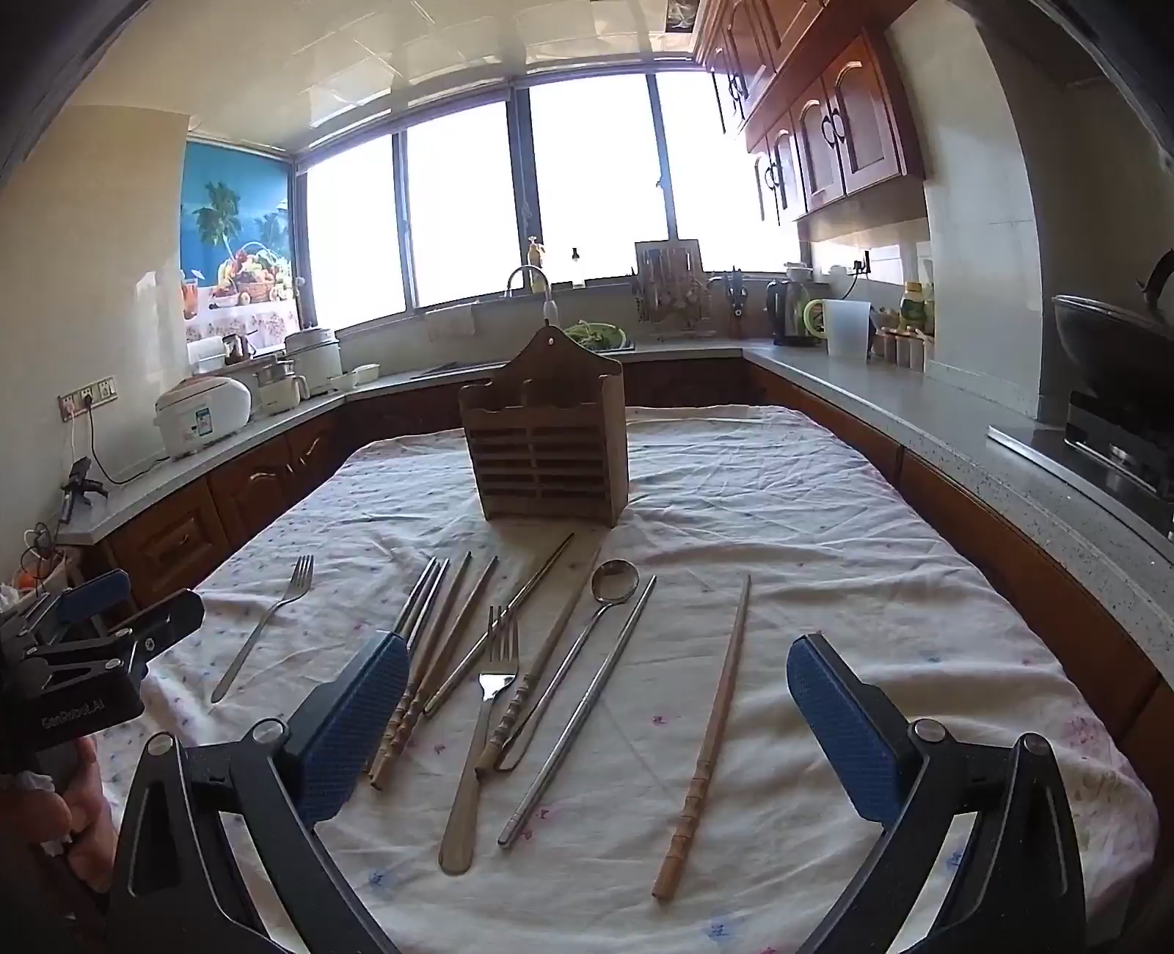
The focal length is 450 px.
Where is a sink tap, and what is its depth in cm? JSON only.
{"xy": [548, 306], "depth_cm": 178.2}
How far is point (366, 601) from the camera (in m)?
0.332
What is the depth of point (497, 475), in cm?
44.7
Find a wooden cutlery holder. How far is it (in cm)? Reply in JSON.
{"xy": [544, 428], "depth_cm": 41.2}
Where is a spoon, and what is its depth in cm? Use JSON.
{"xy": [613, 581], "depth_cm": 34.9}
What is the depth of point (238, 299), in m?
1.460
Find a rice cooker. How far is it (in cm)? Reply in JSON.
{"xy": [315, 356], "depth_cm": 160.8}
